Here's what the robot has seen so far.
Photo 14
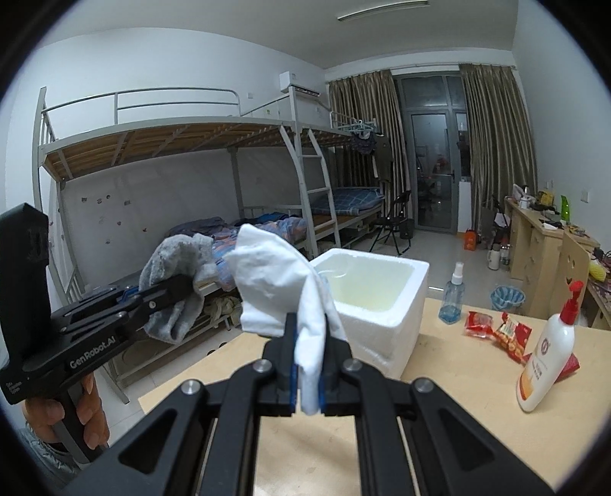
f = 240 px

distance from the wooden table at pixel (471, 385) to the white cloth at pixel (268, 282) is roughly 1.2 ft
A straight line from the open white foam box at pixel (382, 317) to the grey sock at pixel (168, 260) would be 0.6 ft long.
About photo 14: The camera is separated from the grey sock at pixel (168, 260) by 0.5 ft.
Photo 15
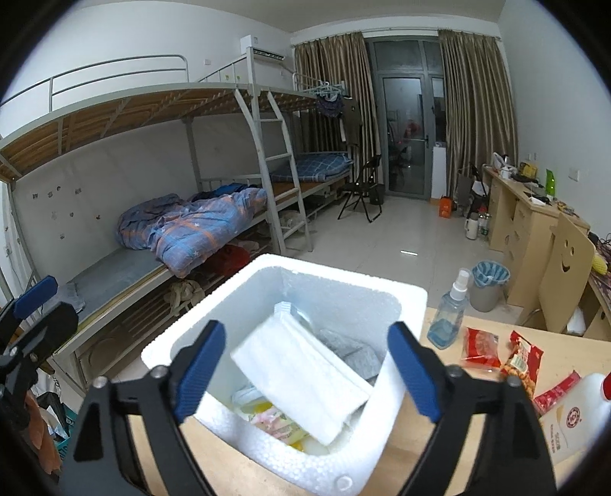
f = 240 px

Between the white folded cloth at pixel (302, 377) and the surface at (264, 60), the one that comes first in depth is the white folded cloth at pixel (302, 377).
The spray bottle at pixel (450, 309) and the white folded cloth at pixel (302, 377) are 0.7 ft apart.
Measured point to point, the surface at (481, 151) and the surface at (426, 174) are 3.1 ft apart.
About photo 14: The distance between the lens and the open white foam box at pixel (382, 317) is 0.7 ft.
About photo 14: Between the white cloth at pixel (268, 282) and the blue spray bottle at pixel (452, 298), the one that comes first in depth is the white cloth.
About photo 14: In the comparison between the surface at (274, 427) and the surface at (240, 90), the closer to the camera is the surface at (274, 427).
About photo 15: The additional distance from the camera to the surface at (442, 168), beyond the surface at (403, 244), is 2.2 ft.
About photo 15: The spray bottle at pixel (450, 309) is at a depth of 0.9 ft.
